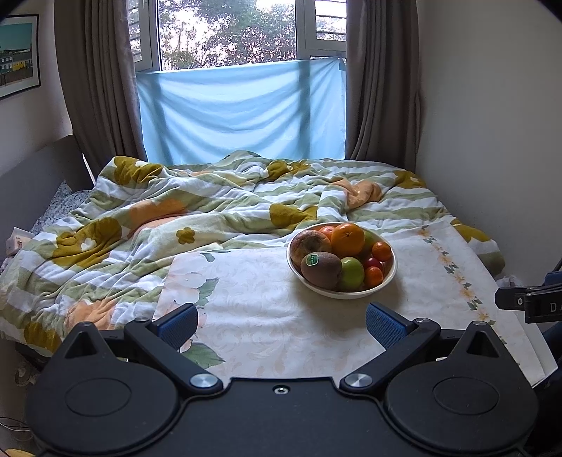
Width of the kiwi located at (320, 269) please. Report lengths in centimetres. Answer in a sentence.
The width across the kiwi located at (320, 269) works out to 6.1 centimetres.
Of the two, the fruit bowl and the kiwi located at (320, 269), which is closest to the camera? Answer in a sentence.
Checking the fruit bowl against the kiwi located at (320, 269), the one with less depth is the kiwi.
